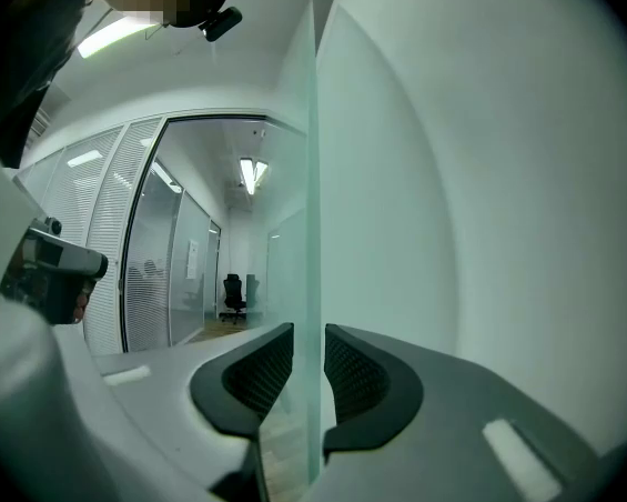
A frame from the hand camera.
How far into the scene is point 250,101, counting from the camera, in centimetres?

90.3 centimetres

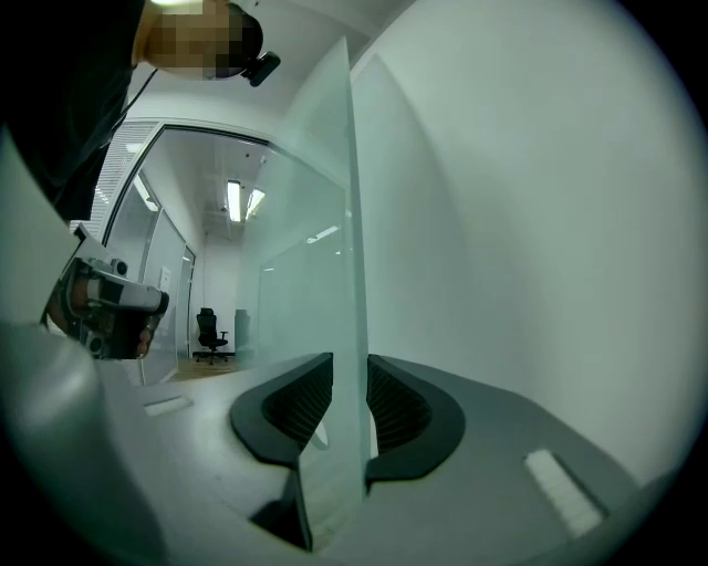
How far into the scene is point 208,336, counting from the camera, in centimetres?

235.7 centimetres

